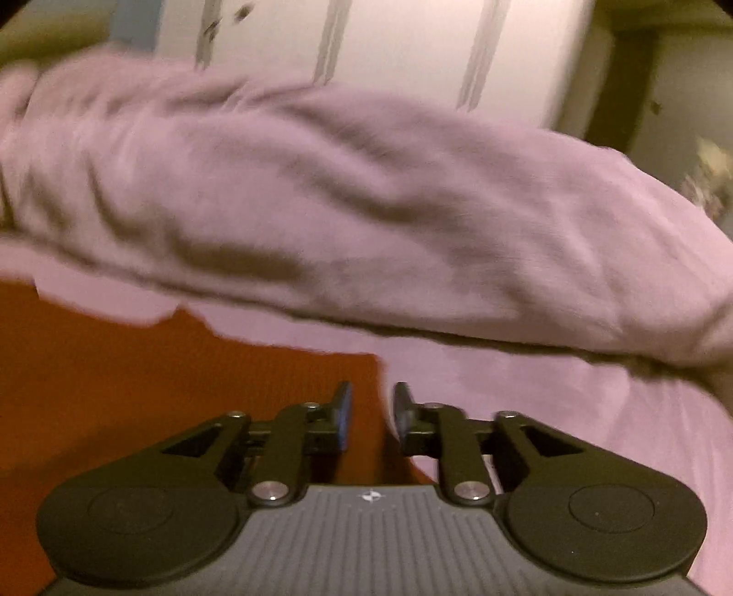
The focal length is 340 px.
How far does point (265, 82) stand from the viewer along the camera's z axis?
0.349 metres

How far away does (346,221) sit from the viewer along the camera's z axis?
0.241 meters

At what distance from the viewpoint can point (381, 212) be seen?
0.790 feet

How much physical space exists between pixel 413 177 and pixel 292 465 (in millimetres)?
222

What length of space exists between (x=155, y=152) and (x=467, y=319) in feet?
0.986

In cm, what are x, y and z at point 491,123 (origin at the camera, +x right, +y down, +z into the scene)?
(10.1, -15.7, 24.7)

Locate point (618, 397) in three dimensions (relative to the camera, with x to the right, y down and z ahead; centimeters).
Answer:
(20.9, 7.5, 22.8)

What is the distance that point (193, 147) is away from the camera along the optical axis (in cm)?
24.7

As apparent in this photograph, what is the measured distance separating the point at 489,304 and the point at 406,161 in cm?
12.4

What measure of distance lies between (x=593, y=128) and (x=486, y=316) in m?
3.360

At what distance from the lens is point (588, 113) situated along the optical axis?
92.04 inches

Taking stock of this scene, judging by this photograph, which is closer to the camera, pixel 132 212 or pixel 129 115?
pixel 132 212

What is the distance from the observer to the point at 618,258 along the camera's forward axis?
23.1 cm

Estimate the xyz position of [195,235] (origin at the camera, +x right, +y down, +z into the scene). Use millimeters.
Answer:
(-129, -53, 223)

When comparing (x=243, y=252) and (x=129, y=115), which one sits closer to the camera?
(x=243, y=252)

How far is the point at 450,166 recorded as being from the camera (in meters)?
0.237

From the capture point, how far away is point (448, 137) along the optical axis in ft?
0.796

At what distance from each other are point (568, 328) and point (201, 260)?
28.6 cm

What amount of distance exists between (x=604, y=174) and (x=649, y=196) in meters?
0.067

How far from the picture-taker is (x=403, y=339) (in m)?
0.244
